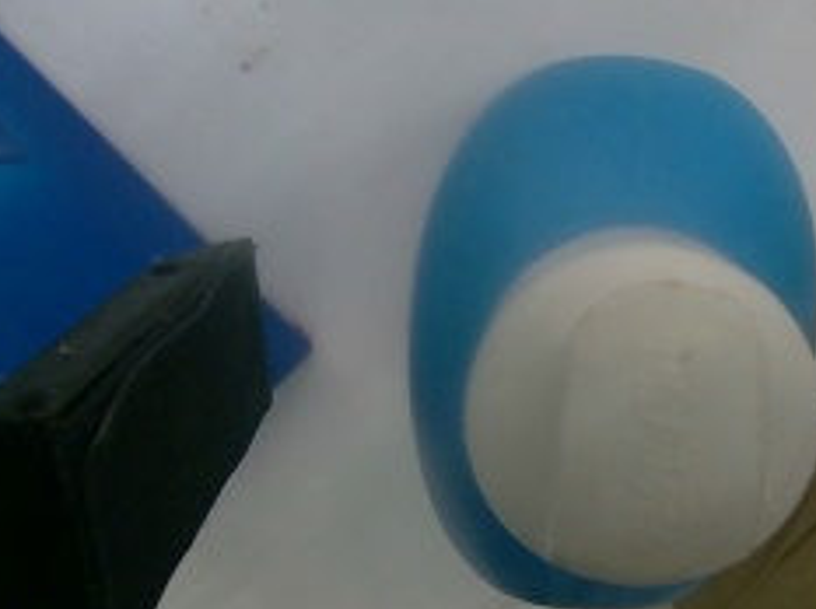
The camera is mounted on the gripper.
What's the camera's distance to the white cap at x=646, y=390?
1: 12.4 centimetres 2: 8.6 centimetres 3: 5.9 centimetres
-> 3
Let me know whether the white cap at x=646, y=390 exceeds 7 centimetres in width.
1: No 2: Yes
-> 1
